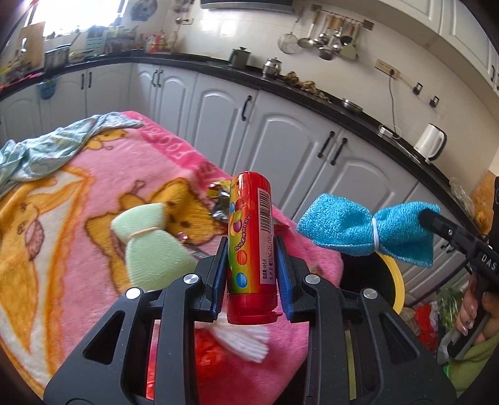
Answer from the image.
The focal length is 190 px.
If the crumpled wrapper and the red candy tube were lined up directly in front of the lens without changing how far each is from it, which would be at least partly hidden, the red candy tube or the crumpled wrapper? the crumpled wrapper
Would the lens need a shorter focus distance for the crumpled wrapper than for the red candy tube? no
